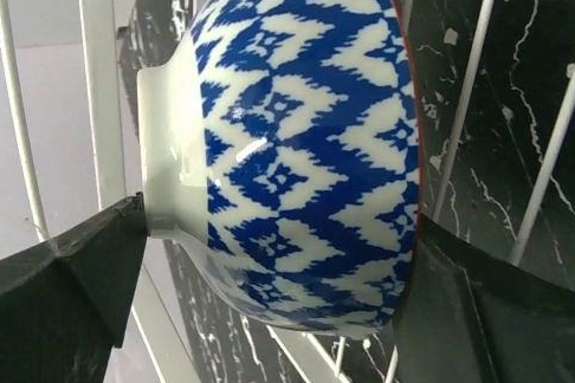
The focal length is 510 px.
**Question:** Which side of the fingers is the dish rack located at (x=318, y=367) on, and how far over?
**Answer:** Compared with the fingertips, the dish rack located at (x=318, y=367) sits off to the side by 2.1 cm right.

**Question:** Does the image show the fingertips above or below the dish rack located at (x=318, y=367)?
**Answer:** The fingertips appear above the dish rack located at (x=318, y=367) in the image.

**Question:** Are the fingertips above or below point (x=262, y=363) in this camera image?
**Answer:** In the camera image, the fingertips are above point (x=262, y=363).

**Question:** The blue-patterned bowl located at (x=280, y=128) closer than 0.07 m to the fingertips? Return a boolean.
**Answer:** True

